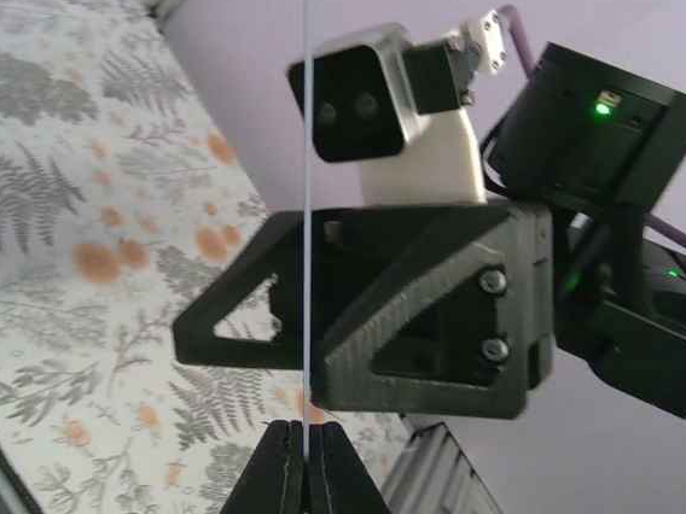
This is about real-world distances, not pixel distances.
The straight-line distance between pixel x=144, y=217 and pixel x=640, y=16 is 54.2cm.
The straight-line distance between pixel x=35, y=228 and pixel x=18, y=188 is 3.6cm.
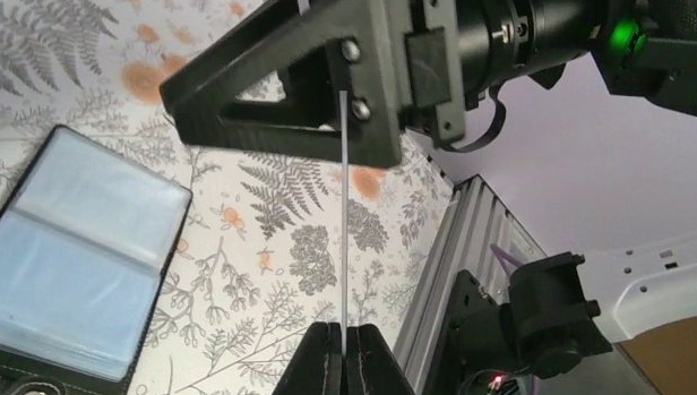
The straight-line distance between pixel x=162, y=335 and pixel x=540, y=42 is 27.5cm.
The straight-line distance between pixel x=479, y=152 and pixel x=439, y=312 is 30.3cm.
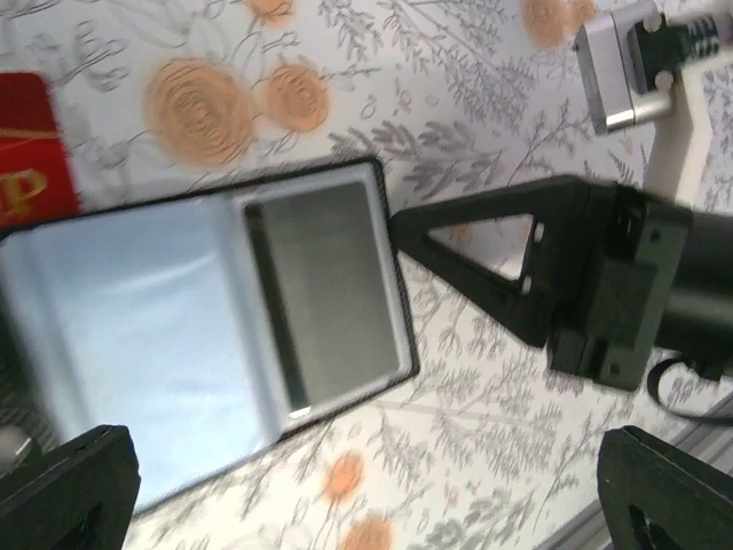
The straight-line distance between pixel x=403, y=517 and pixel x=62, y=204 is 20.3cm.
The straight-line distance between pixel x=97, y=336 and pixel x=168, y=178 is 5.9cm.
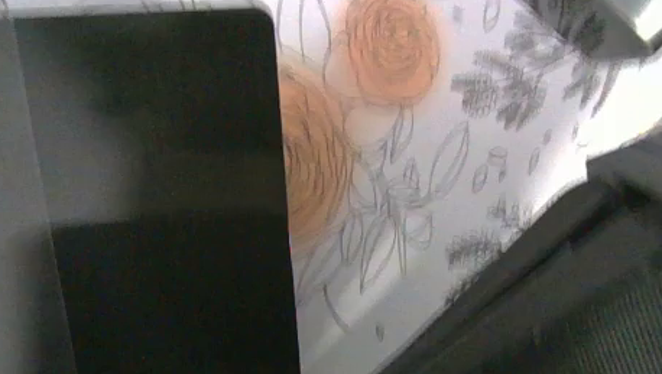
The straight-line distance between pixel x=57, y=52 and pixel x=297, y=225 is 5.5cm.
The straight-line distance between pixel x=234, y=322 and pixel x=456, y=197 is 6.9cm.
